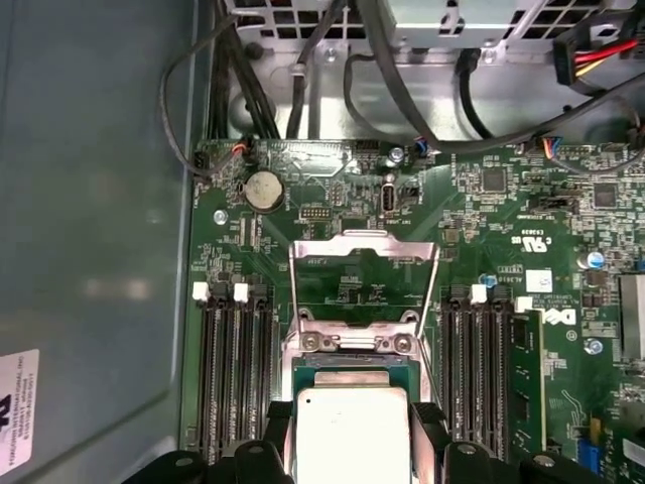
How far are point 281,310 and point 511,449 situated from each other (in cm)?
13.3

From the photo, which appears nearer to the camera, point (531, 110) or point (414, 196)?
point (414, 196)

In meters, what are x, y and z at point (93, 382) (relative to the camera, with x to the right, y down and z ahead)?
(-0.079, 0.047, 0.136)

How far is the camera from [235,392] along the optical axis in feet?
0.674

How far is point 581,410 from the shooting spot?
0.199m

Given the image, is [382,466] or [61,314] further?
[382,466]

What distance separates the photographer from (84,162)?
12.8 centimetres

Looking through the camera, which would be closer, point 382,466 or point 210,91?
point 382,466

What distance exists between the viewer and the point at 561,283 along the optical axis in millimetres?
205

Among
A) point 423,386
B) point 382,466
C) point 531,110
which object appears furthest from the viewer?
point 531,110

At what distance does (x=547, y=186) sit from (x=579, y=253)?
0.039 metres

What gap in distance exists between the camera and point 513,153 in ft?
0.702

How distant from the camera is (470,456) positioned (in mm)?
96

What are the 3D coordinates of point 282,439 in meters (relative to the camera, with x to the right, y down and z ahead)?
(-0.012, 0.056, 0.116)

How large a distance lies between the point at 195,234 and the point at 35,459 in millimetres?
125

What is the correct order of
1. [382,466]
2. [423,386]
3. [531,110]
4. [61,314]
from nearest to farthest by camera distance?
[61,314] < [382,466] < [423,386] < [531,110]

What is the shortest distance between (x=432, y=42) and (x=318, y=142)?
0.087m

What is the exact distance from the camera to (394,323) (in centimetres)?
20.0

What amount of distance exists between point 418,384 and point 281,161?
137 mm

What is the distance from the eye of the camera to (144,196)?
170 millimetres

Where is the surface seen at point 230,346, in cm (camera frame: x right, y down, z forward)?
(-4.8, 5.1, 20.6)

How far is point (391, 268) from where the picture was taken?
210mm

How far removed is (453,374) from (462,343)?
0.054 feet
